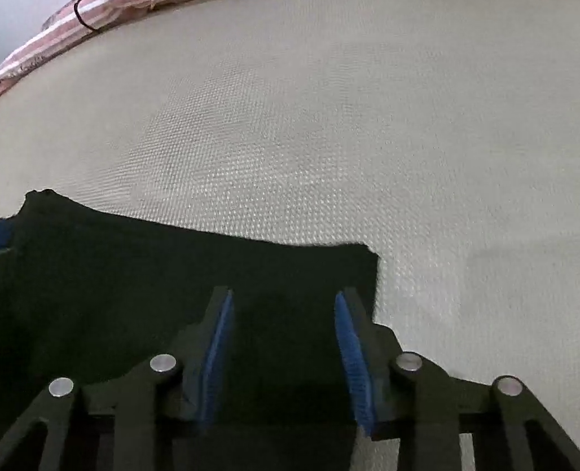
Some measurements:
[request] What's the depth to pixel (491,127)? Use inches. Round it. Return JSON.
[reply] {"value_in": 7}
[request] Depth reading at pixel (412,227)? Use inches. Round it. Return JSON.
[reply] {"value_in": 7}
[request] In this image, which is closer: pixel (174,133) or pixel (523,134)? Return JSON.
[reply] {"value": "pixel (523,134)"}
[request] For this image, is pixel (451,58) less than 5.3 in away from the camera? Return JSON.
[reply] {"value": false}
